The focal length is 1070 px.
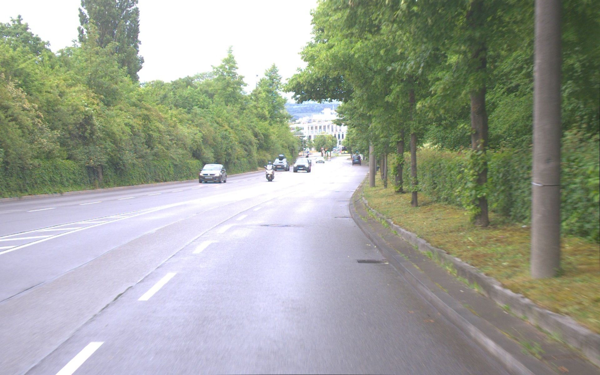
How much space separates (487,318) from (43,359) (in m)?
3.98

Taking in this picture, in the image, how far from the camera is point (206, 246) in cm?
2013

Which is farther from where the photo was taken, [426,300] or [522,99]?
[522,99]

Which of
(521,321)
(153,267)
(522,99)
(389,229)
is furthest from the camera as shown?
(522,99)

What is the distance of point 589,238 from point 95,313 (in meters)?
6.66

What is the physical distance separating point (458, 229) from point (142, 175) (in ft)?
158

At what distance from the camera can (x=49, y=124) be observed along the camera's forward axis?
161ft

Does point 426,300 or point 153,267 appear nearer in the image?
point 426,300

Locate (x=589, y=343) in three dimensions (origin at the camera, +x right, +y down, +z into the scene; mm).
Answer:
(2081, 1132, 7641)

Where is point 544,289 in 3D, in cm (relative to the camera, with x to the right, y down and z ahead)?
(233, 99, 1013)

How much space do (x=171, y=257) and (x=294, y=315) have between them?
6999mm

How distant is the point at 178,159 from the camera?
256ft

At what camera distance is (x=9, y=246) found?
19.3 meters

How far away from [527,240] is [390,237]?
19.4ft

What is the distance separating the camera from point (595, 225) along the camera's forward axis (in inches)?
543

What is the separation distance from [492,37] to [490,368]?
28.6ft

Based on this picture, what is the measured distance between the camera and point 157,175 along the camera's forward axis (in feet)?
227

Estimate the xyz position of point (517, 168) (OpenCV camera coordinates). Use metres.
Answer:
(3.70, -0.26, 18.01)

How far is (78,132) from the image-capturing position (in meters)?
53.3

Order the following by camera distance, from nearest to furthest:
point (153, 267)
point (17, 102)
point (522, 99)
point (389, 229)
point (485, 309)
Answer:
point (485, 309) < point (153, 267) < point (389, 229) < point (522, 99) < point (17, 102)

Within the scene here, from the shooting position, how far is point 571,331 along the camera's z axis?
26.6 feet

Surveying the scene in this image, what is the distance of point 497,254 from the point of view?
13961 millimetres

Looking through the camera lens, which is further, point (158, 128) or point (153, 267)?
point (158, 128)
